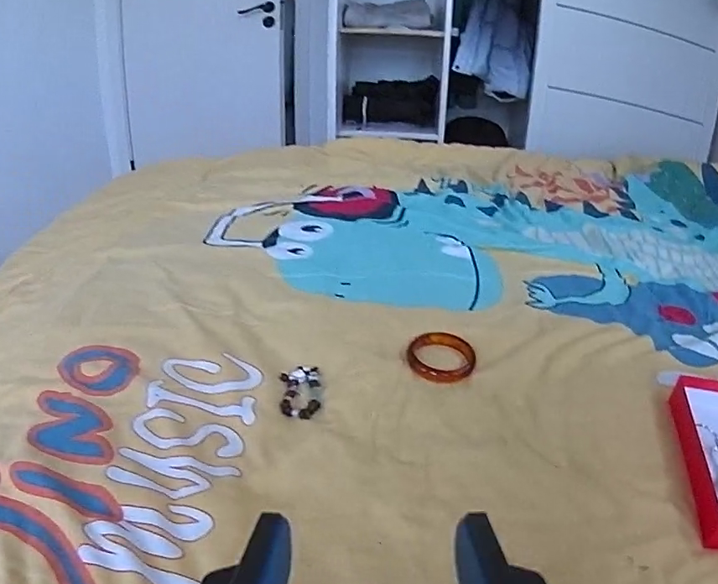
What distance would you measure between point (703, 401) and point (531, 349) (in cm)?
21.6

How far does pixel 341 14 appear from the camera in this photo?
1585mm

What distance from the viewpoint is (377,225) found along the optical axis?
870mm

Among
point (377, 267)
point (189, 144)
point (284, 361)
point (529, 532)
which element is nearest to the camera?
point (529, 532)

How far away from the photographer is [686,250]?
0.86 metres

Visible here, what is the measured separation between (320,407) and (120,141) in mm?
2311

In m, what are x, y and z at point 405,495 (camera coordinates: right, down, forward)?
(0.038, 0.164, 0.394)

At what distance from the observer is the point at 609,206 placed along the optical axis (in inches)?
40.73

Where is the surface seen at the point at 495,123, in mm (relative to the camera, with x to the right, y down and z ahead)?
(573, -745, 2101)

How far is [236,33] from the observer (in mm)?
1929

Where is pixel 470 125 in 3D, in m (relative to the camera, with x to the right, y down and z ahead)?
(0.459, -0.722, 2.085)

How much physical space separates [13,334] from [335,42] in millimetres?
1313

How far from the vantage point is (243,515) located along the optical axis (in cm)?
36.5

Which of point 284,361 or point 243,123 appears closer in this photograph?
point 284,361

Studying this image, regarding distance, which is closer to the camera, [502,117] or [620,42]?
[620,42]

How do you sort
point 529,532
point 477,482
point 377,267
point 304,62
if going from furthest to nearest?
point 304,62 → point 377,267 → point 477,482 → point 529,532

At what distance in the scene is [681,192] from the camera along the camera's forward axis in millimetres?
1088

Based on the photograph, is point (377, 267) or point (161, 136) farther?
point (161, 136)

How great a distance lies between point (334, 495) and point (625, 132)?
1.71 metres

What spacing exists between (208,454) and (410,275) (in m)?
0.40

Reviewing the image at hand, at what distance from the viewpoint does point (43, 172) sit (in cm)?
181.1

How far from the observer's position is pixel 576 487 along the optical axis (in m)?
0.40

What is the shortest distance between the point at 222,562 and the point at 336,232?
60.1cm
